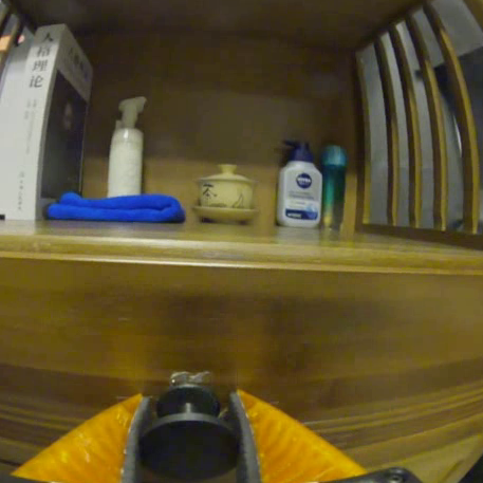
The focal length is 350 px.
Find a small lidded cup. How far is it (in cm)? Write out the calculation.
Pixel: (225, 192)
Endpoints: (197, 192), (253, 194)
Span in pixels = √((253 - 197)² + (194 - 192)²) = 56 px
Real span ≈ 7.1 cm
Distance = focal length · real span / span in pixels = 350 · 7.1 / 56 = 44.4 cm
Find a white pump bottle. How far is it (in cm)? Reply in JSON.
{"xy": [126, 151], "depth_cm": 42.6}
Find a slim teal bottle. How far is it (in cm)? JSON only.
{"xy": [333, 183], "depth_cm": 47.5}
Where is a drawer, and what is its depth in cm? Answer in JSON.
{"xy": [186, 334], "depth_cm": 14.1}
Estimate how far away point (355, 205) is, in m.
0.50
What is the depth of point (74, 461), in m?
0.09
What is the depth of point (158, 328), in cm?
14.0
